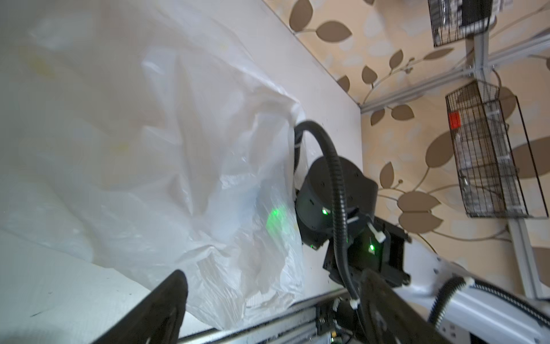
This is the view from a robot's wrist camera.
**Of the two, the surface at (393, 103) and the surface at (327, 34), which is closest to the camera? Reply in plain English.**
The nearer to the camera, of the surface at (393, 103) and the surface at (327, 34), is the surface at (327, 34).

**Of the two, the surface at (485, 140) and the surface at (487, 328), which is closest to the camera? Reply in plain English.**
The nearer to the camera, of the surface at (485, 140) and the surface at (487, 328), is the surface at (487, 328).

**Of the two, the surface at (438, 300) and the surface at (292, 57), which is closest to the camera? Reply in plain English.**
The nearer to the camera, of the surface at (438, 300) and the surface at (292, 57), is the surface at (438, 300).

**Please tell me the depth of the surface at (446, 308) as seen from the camera. Reply in plain English.**
Along the camera's viewing axis, the surface at (446, 308) is 199 mm out.

